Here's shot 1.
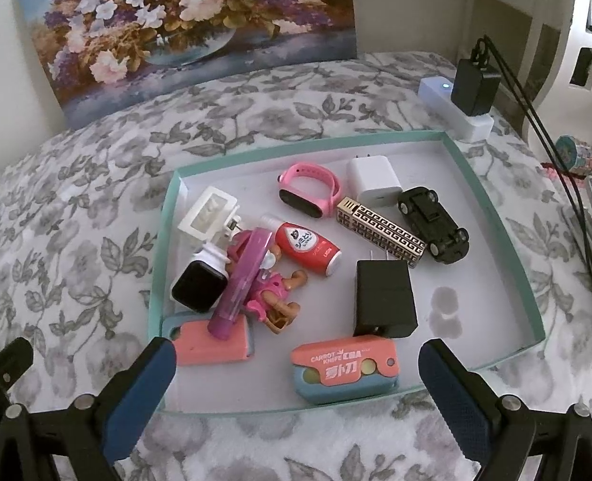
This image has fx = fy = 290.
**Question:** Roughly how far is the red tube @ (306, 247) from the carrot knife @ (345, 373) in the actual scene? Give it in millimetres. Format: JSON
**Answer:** {"result_mm": 98}

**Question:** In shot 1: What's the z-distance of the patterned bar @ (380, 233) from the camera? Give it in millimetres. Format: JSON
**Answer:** {"result_mm": 224}

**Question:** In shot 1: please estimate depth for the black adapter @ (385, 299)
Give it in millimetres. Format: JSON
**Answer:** {"result_mm": 187}

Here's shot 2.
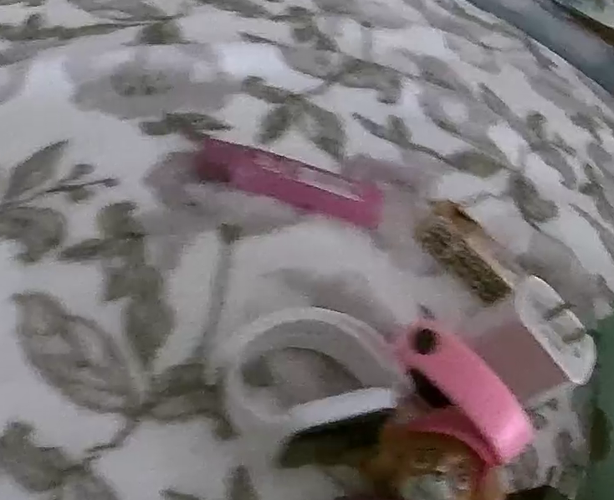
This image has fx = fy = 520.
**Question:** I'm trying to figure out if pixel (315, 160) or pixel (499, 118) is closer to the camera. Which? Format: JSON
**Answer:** {"result": "pixel (315, 160)"}

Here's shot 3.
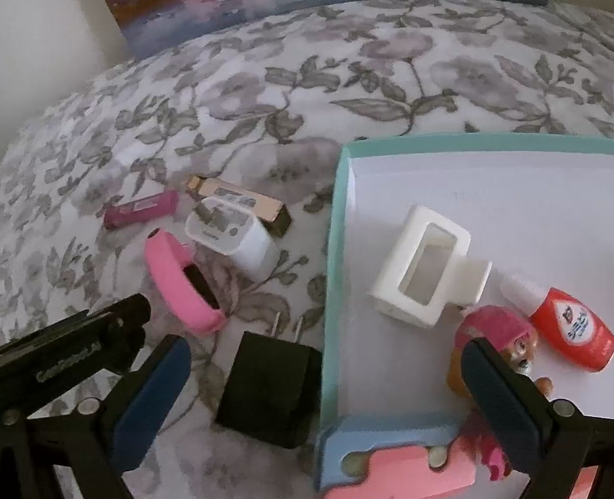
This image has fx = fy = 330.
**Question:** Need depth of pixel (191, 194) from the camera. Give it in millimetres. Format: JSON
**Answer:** {"result_mm": 222}

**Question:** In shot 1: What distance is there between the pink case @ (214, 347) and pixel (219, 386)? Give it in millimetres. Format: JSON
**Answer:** {"result_mm": 35}

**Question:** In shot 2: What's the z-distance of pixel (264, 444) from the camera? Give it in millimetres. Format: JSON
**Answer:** {"result_mm": 154}

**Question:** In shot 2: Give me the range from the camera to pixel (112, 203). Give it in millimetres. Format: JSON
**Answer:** {"result_mm": 193}

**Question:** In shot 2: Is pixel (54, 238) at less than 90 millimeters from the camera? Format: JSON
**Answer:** {"result": false}

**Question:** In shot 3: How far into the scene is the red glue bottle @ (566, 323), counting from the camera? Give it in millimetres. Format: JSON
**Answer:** {"result_mm": 115}

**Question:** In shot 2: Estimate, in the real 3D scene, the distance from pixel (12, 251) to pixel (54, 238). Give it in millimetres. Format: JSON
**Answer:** {"result_mm": 17}

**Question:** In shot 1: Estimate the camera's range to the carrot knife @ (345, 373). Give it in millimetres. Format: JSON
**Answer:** {"result_mm": 171}

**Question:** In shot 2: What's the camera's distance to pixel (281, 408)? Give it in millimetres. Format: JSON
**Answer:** {"result_mm": 171}

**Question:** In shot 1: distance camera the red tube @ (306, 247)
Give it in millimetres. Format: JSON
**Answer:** {"result_mm": 223}

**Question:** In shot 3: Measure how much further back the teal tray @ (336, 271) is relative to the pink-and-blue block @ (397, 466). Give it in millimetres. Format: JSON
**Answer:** {"result_mm": 53}

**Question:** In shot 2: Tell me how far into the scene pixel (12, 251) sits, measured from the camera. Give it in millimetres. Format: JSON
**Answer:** {"result_mm": 171}

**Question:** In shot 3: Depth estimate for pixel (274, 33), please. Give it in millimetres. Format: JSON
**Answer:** {"result_mm": 309}

